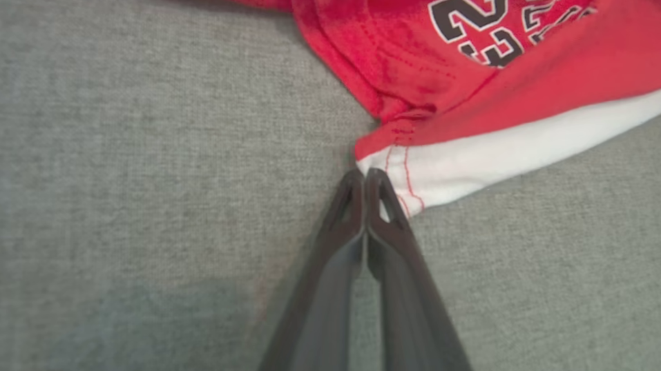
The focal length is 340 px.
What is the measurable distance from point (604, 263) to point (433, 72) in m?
0.10

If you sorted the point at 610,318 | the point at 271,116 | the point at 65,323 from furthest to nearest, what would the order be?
the point at 610,318 → the point at 271,116 → the point at 65,323

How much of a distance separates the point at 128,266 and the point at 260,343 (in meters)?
0.04

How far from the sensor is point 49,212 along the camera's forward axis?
0.08 m

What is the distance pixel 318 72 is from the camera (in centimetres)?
10.8

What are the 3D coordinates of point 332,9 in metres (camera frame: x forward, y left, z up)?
(0.102, -0.001, 0.055)

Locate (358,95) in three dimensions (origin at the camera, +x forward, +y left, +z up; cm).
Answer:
(10.9, -0.9, 3.0)

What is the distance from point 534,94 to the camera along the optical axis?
116mm

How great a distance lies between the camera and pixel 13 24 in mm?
86

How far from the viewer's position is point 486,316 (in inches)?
4.18

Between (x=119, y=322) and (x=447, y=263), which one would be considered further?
(x=447, y=263)

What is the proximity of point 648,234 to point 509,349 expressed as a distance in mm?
95

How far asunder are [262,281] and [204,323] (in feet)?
0.05

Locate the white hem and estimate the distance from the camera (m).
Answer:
(534,152), 0.121 m

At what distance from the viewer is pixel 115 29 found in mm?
93

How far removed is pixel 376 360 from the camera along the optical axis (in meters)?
0.10

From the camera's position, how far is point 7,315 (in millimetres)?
74

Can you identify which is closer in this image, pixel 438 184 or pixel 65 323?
pixel 65 323
